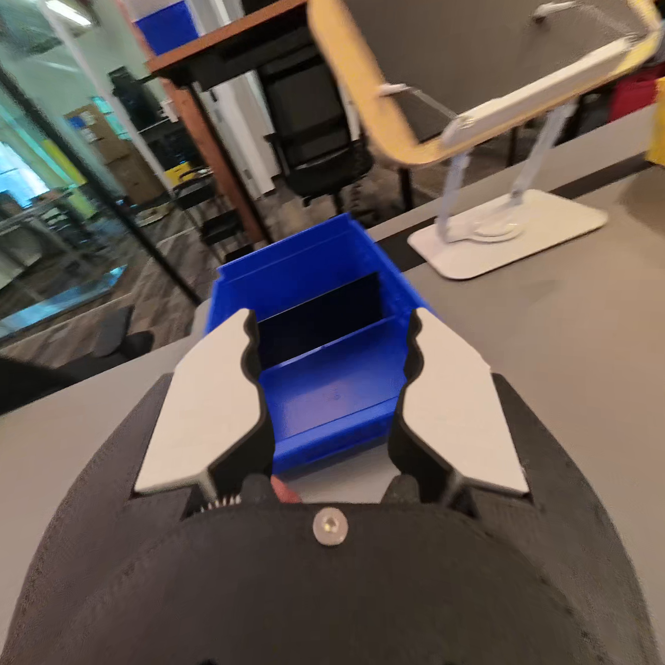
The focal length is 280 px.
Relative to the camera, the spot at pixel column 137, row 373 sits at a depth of 22.7 inches.
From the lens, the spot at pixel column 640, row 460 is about 7.8 inches away.
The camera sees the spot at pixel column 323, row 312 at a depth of 13.2 inches.
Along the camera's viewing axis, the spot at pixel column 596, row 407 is 9.0 inches out.
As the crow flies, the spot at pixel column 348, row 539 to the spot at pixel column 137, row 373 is 26.3 inches.
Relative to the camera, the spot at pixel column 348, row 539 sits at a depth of 1.9 inches.
